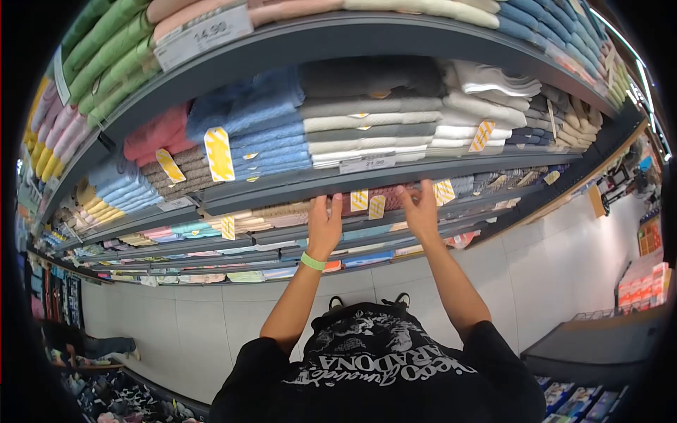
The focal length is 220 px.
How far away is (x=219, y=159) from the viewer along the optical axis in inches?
10.59

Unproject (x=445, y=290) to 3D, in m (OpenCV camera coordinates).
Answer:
(0.200, 0.159, 0.391)

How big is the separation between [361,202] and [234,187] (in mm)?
273

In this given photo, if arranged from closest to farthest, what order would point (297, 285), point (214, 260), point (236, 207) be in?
point (297, 285)
point (236, 207)
point (214, 260)

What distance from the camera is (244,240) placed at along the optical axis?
2.049 ft

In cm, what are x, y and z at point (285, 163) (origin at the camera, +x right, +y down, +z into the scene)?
(-10.8, -8.7, 36.6)

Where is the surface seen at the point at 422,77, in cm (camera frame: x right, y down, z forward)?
(10.5, -18.9, 24.7)

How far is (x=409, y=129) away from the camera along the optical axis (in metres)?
0.314

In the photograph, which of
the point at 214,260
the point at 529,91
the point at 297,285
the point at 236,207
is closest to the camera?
the point at 529,91

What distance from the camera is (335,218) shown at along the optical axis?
41.5 centimetres

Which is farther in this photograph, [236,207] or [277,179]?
[236,207]

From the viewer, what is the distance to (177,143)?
0.284m

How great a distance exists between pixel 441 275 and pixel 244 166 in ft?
1.416

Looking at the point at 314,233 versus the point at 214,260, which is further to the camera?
the point at 214,260

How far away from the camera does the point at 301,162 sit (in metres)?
0.365

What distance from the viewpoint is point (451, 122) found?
313 mm

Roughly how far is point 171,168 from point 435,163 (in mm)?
524

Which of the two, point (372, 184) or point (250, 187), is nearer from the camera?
point (250, 187)

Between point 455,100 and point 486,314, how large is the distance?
15.42 inches

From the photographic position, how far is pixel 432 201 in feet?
1.364

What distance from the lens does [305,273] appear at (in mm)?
397

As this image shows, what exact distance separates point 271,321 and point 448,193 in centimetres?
51.1

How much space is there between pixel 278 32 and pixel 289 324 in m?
0.440
